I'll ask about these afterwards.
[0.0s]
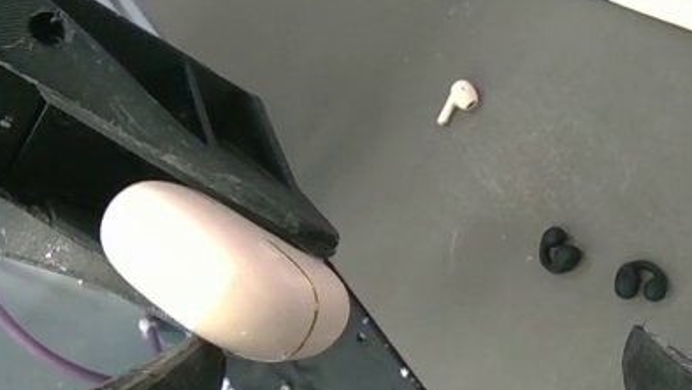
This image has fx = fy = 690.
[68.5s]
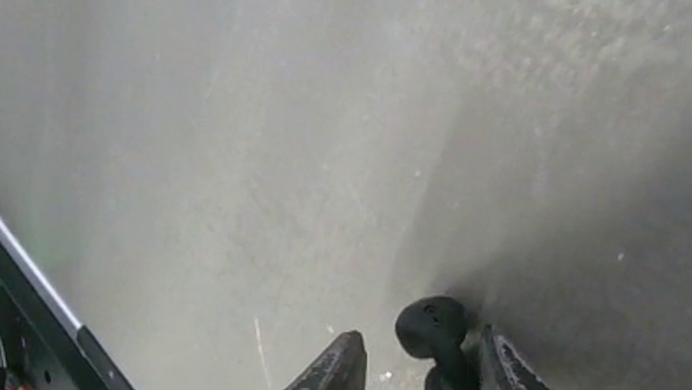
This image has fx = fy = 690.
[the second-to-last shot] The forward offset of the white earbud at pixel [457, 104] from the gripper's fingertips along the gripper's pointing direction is 26.8cm.
